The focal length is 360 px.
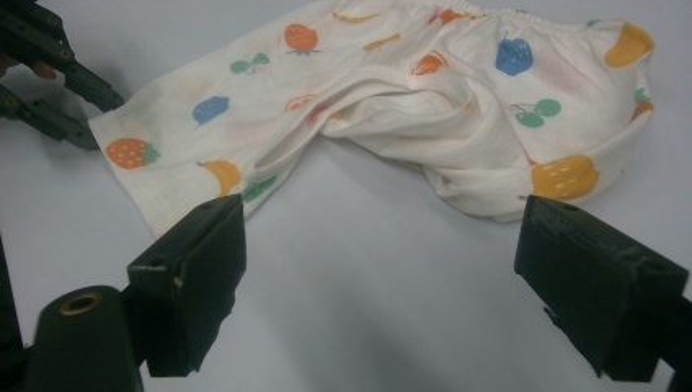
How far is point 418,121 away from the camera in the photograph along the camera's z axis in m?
0.173

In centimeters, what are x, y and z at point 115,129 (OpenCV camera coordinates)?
(-16.2, -4.6, 24.8)

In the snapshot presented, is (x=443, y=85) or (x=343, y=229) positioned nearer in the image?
(x=343, y=229)

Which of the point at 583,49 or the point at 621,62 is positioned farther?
the point at 583,49

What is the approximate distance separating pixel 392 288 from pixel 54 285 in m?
0.179

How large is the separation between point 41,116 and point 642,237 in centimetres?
33.4

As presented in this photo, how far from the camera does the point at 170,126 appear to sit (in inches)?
9.69

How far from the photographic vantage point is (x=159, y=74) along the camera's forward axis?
0.932ft

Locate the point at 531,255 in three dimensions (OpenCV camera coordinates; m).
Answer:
(0.046, 0.015, 0.088)

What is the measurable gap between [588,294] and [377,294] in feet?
0.332

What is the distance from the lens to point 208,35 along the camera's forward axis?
12.06 inches

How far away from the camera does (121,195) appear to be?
21.8 cm

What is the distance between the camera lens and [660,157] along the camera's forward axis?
186mm

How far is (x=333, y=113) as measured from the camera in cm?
22.3

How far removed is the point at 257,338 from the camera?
0.522 feet

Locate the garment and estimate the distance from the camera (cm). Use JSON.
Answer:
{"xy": [425, 90], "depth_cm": 22.5}

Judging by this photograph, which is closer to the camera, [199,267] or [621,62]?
[199,267]

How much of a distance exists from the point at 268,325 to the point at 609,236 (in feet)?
0.447
